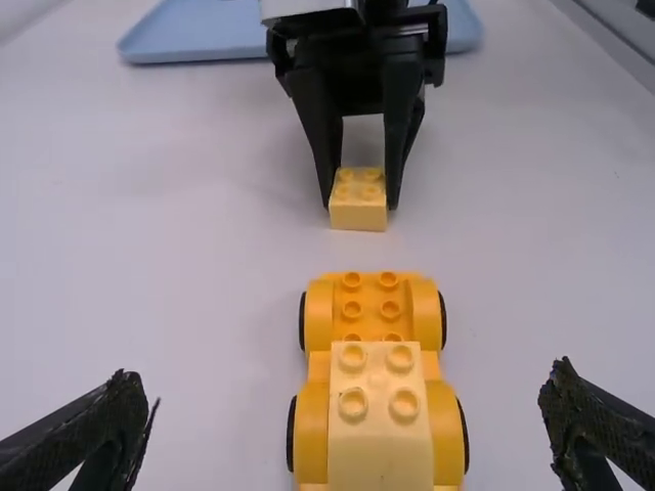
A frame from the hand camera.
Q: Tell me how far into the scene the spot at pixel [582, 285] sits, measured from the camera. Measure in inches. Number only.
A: 8.0
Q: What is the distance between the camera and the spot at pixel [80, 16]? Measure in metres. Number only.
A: 0.528
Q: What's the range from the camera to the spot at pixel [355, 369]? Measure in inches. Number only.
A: 5.2
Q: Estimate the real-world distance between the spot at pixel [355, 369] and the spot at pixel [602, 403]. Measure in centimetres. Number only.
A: 7.4
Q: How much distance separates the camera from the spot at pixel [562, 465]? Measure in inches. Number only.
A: 3.4
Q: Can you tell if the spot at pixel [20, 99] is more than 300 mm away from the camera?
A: Yes
